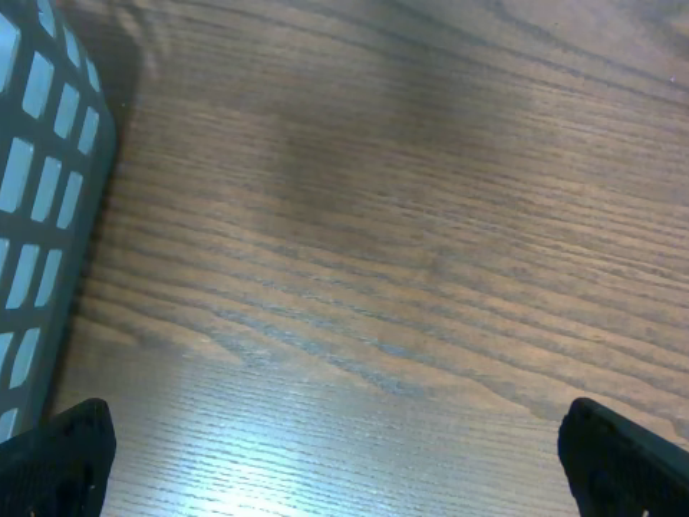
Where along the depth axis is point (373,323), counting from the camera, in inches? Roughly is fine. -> 10
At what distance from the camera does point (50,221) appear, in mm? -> 195
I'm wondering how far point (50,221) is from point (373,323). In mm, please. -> 164
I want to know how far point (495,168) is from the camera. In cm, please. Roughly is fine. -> 27
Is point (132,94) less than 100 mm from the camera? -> No
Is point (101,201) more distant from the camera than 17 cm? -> Yes
